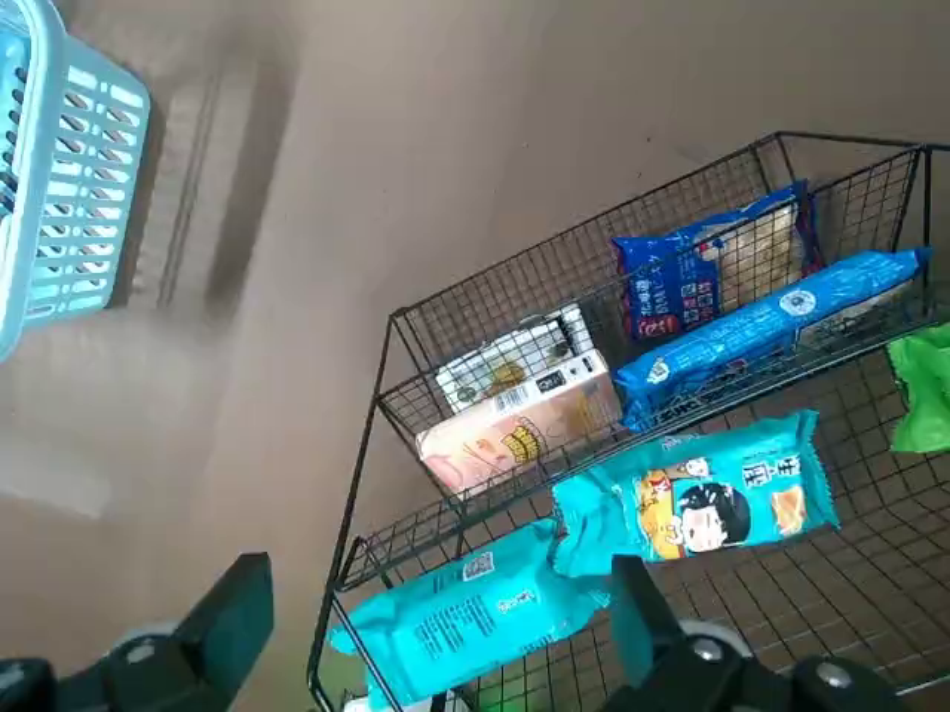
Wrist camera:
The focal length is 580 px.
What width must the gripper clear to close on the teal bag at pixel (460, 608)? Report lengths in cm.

4.9 cm

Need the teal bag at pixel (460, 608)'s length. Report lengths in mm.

94 mm

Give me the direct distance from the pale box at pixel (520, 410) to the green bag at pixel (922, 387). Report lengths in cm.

24.4 cm

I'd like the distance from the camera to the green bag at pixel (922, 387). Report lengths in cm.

23.6 cm

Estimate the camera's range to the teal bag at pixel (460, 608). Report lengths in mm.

256 mm

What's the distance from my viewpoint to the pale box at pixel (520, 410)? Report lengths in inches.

16.7 in

